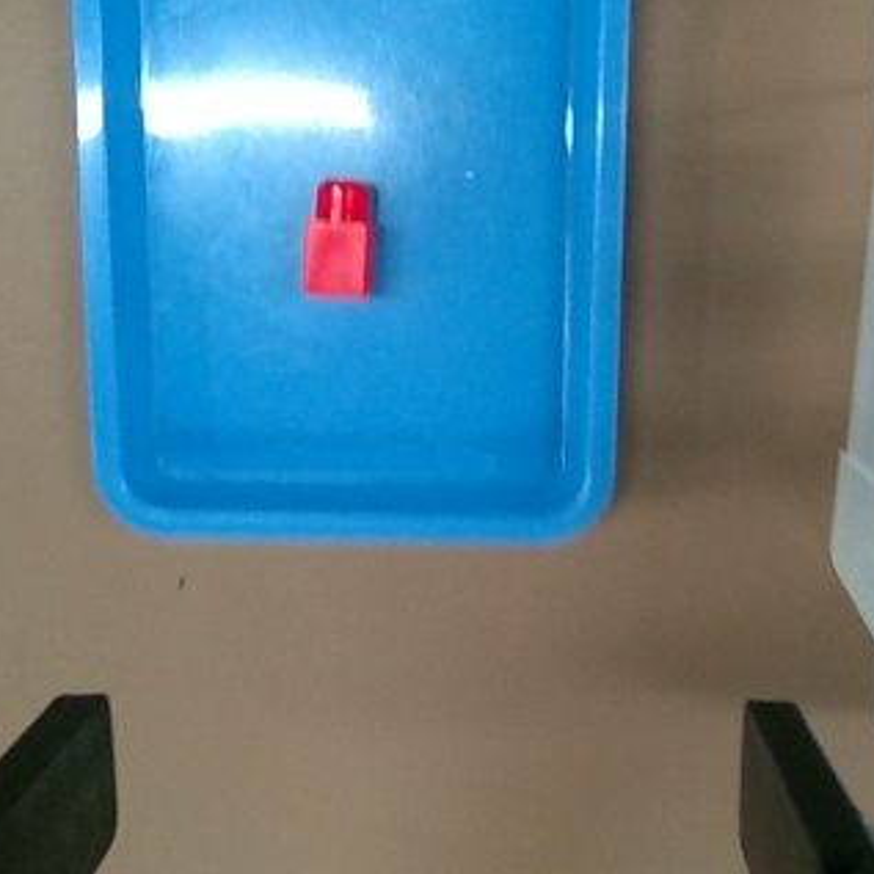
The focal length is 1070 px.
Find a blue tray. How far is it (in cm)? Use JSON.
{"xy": [213, 434], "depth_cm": 56.4}
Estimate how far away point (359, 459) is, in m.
0.568
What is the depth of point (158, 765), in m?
0.597
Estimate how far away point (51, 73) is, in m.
0.534
